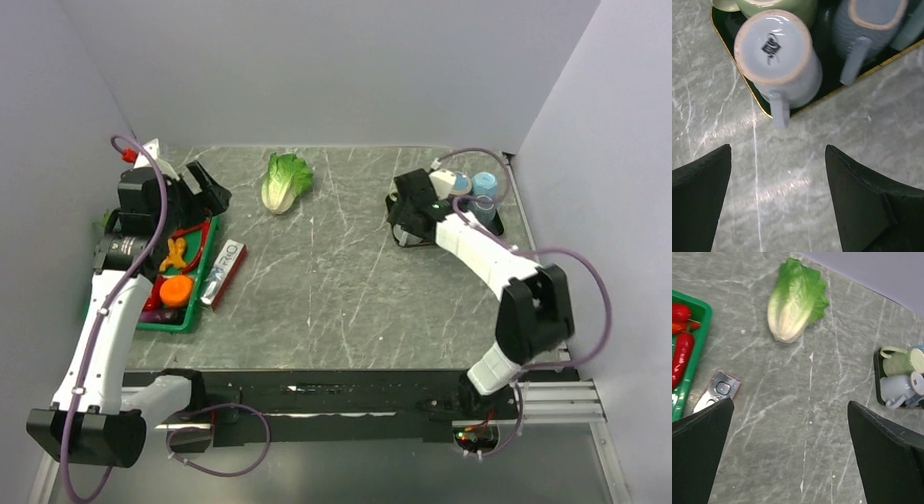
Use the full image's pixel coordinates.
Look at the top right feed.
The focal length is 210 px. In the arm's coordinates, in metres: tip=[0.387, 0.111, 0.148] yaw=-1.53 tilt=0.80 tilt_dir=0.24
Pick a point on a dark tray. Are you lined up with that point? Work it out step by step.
Dark tray: pixel (760, 101)
Going straight down, the gripper lands at: (802, 129)
Gap right in the picture ≈ -0.054 m
Gap up in the picture ≈ 0.038 m
Picture right, in the arm's axes = (cos(yaw), sin(yaw)) = (cos(-1.53), sin(-1.53)) = (0.041, -0.999)
Picture up, in the arm's axes = (-sin(yaw), cos(yaw)) = (0.999, 0.041)
Move = gap right × picture right + gap up × picture up = -0.054 × (0.041, -0.999) + 0.038 × (0.999, 0.041) = (0.036, 0.056) m
Goal = tip + move = (0.387, 0.111) + (0.036, 0.056) = (0.423, 0.167) m
Length of the move = √(0.036² + 0.056²) = 0.067 m
Lined up (within 0.02 m)? 0.067 ≥ 0.02, so no
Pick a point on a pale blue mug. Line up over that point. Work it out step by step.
Pale blue mug: pixel (777, 57)
Going straight down, the gripper lands at: (802, 129)
Gap right in the picture ≈ -0.009 m
Gap up in the picture ≈ 0.073 m
Picture right, in the arm's axes = (cos(yaw), sin(yaw)) = (cos(-1.53), sin(-1.53)) = (0.041, -0.999)
Picture up, in the arm's axes = (-sin(yaw), cos(yaw)) = (0.999, 0.041)
Move = gap right × picture right + gap up × picture up = -0.009 × (0.041, -0.999) + 0.073 × (0.999, 0.041) = (0.073, 0.012) m
Goal = tip + move = (0.387, 0.111) + (0.073, 0.012) = (0.460, 0.123) m
Length of the move = √(0.073² + 0.012²) = 0.074 m
Lined up to begin with (within 0.02 m)? 0.074 ≥ 0.02, so no
